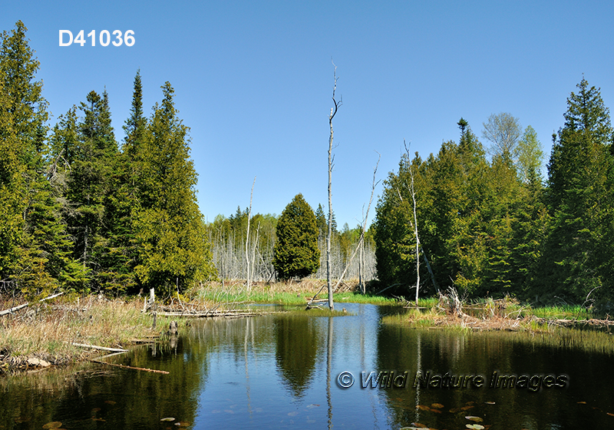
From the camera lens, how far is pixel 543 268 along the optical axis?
106ft

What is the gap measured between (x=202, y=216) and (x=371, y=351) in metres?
17.1

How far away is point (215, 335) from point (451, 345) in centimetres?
1032

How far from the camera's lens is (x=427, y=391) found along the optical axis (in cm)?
1043

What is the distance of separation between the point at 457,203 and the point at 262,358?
28.4m

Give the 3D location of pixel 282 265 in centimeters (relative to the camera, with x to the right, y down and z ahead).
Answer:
(-308, 640, 5422)

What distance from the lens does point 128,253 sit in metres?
29.5

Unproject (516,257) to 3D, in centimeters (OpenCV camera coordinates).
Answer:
(1711, 347, 3472)

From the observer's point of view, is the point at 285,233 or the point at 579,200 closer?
the point at 579,200

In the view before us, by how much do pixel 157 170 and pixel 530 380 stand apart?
24.6m

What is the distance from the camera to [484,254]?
35094mm

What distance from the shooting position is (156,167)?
28531 mm

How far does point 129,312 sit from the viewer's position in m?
19.8

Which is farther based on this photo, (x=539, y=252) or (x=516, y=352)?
(x=539, y=252)

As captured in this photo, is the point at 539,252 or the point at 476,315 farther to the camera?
the point at 539,252

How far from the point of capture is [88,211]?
2694 centimetres

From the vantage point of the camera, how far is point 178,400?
9.40 meters

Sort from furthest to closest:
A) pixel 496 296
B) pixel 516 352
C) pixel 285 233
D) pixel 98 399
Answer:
pixel 285 233, pixel 496 296, pixel 516 352, pixel 98 399

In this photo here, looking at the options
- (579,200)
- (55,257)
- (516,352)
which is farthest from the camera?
(579,200)

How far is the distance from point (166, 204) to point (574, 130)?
30.1m

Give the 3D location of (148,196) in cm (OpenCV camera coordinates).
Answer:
(-1068, -122, 2870)

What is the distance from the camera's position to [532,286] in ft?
108

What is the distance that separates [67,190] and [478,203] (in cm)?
3194
